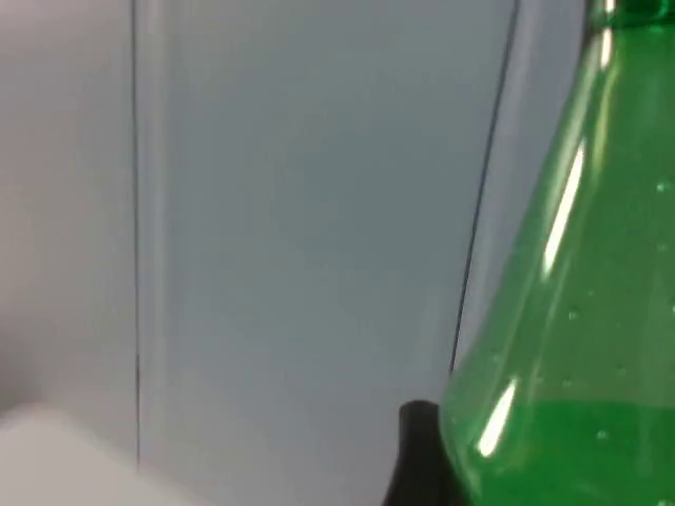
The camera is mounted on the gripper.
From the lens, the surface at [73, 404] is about 89.2 cm away.
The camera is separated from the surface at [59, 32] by 73.3 cm.
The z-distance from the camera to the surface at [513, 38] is 46.9 cm.
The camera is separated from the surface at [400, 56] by 51.7 cm.
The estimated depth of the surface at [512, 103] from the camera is 47.9 cm.
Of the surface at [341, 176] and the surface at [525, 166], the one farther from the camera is the surface at [341, 176].
